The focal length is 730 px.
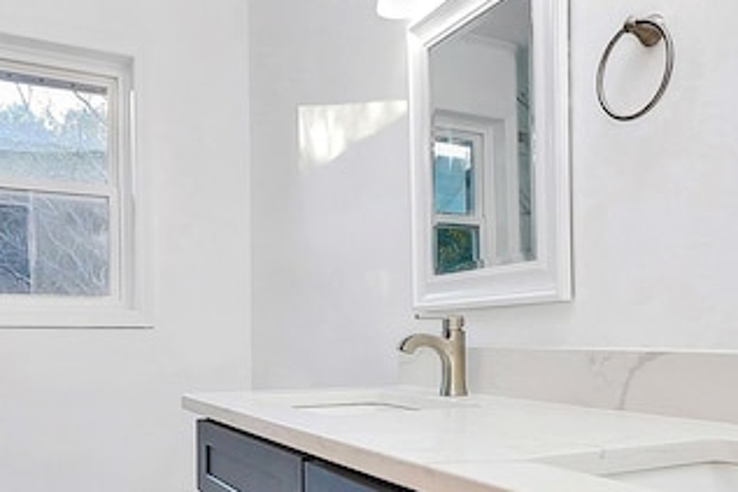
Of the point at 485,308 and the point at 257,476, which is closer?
the point at 257,476

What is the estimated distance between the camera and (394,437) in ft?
3.06

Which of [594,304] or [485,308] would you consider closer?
[594,304]

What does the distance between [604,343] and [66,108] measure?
238cm

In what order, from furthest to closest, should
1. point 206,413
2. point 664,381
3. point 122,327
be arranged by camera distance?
point 122,327, point 206,413, point 664,381

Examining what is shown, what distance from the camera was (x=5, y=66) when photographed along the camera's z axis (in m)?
2.83

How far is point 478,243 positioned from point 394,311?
0.39 m

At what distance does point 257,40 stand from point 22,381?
1547mm

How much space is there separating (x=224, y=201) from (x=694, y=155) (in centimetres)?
215

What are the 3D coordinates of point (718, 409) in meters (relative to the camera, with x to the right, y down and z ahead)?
(0.51, 0.24, 1.02)

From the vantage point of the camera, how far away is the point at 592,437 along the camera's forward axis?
914mm

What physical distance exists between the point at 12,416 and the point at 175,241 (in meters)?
0.85

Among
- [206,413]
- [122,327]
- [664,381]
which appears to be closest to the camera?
[664,381]

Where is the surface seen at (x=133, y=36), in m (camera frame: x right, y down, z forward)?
(-0.88, -0.77, 2.93)

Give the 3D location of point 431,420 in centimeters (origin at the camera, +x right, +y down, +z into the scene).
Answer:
(10, 28, 115)

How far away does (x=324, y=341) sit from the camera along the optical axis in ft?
7.66

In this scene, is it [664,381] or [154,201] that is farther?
[154,201]

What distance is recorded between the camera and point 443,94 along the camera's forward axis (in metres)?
1.78

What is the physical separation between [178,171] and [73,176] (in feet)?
1.26

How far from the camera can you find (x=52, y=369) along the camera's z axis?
2647mm

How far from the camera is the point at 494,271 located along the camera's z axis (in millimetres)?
1568

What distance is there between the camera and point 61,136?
114 inches

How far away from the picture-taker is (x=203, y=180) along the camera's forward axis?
2.97 metres
